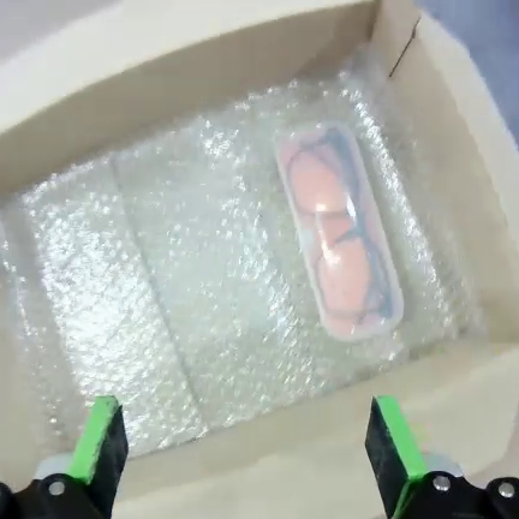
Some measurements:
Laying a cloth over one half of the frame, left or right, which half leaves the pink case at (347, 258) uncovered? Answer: Left
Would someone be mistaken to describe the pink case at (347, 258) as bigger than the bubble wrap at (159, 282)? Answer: Yes
